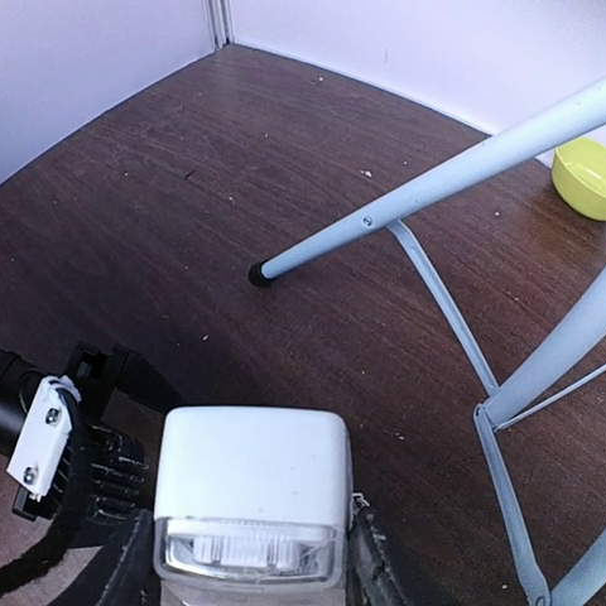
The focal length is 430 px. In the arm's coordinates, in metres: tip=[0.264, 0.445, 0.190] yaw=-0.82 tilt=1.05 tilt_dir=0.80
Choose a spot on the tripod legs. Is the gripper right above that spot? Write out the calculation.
Tripod legs: at (442, 182)
Where the gripper would land: (252, 529)
Error right in the picture ≈ 0.078 m
Error up in the picture ≈ 0.116 m
Picture right, in the arm's axes = (cos(yaw), sin(yaw)) = (cos(-0.82), sin(-0.82)) = (0.682, -0.731)
Picture up, in the arm's axes = (-sin(yaw), cos(yaw)) = (0.731, 0.682)
Move = error right × picture right + error up × picture up = 0.078 × (0.682, -0.731) + 0.116 × (0.731, 0.682) = (0.138, 0.022) m
Target = tip + move = (0.264, 0.445) + (0.138, 0.022) = (0.402, 0.467) m
Length of the move = √(0.138² + 0.022²) = 0.140 m
Lined up (within 0.02 m)? 0.140 ≥ 0.02, so no
